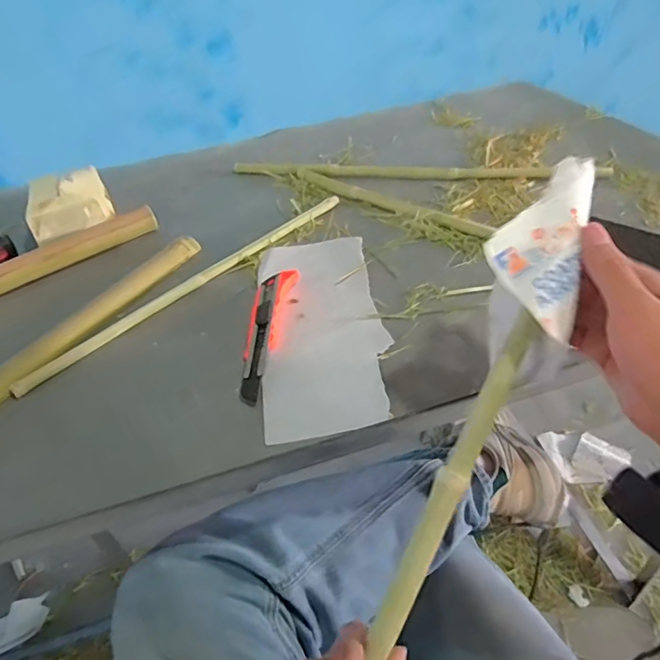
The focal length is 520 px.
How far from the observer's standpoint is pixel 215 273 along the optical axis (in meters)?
0.590

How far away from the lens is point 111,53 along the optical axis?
3.544 ft

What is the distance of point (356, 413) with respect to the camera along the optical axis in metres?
0.426

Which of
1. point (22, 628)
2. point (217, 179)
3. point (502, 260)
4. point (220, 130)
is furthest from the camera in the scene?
point (220, 130)

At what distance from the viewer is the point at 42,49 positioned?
1041 millimetres

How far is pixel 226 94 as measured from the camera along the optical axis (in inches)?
47.78

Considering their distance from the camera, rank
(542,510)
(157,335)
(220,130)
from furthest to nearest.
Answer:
(220,130) > (542,510) > (157,335)

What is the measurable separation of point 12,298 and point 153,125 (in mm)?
734

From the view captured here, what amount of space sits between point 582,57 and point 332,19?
27.97 inches

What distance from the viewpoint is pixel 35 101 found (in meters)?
1.082

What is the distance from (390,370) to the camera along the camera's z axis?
1.496ft

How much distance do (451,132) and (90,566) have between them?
1.192m

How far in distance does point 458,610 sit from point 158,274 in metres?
0.496

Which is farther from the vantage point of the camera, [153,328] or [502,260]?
[153,328]

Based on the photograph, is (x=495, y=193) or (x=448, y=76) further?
(x=448, y=76)

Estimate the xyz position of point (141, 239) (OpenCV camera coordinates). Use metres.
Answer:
(-0.243, -0.117, 0.668)

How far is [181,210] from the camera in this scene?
707mm

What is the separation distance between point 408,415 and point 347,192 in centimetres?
37.7

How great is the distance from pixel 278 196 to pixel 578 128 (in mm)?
456

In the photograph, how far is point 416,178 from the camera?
0.713 meters

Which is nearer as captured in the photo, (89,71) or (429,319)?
(429,319)

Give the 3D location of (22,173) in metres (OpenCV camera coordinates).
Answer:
(-0.682, -0.349, 1.151)

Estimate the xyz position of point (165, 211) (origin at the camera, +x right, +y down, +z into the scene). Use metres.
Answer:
(-0.224, -0.161, 0.704)
